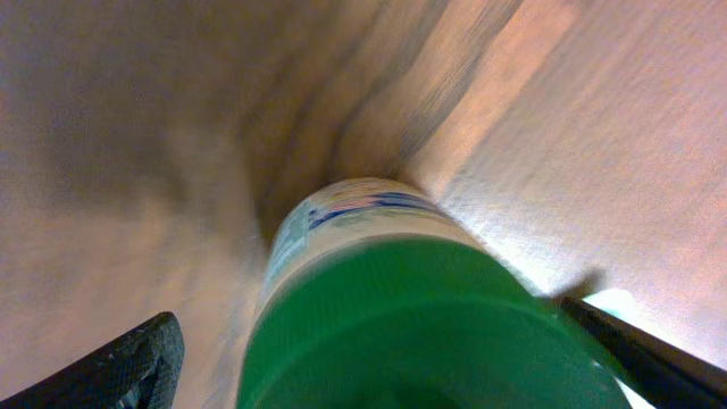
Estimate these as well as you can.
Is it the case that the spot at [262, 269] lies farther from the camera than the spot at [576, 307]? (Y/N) Y
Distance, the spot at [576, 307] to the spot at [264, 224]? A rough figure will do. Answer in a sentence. The spot at [576, 307] and the spot at [264, 224] are 10 centimetres apart.
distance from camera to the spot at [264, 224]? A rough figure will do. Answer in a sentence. The distance from the camera to the spot at [264, 224] is 13 centimetres.
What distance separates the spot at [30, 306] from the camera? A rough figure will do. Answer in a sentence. The photo places the spot at [30, 306] at a depth of 13 centimetres.
